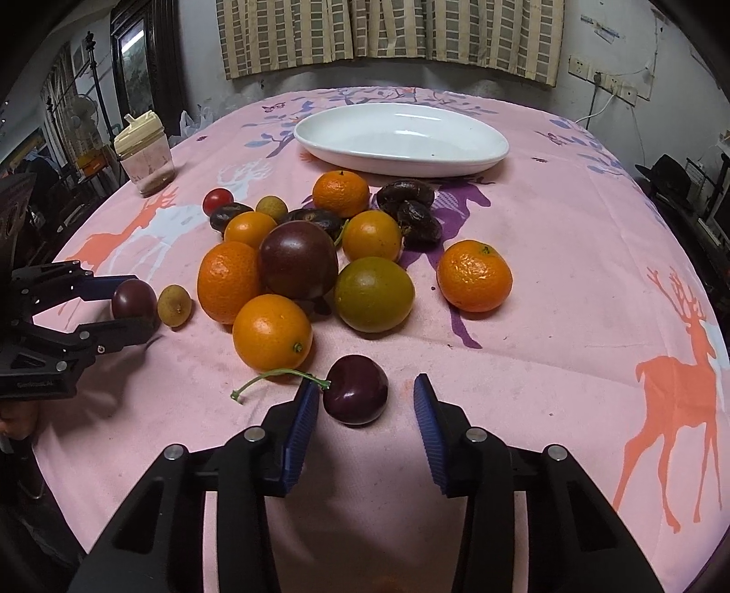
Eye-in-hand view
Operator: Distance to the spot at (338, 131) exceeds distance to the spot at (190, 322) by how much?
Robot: 17.5 centimeters
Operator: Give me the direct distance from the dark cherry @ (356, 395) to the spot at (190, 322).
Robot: 12.4 centimeters
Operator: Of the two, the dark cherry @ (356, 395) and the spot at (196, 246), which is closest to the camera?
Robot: the dark cherry @ (356, 395)
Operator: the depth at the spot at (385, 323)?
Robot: 13.4 centimeters
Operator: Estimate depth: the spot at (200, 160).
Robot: 34.4 centimeters
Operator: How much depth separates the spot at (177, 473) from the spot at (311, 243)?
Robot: 6.9 centimeters
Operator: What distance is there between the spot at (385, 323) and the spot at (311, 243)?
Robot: 5.1 centimeters
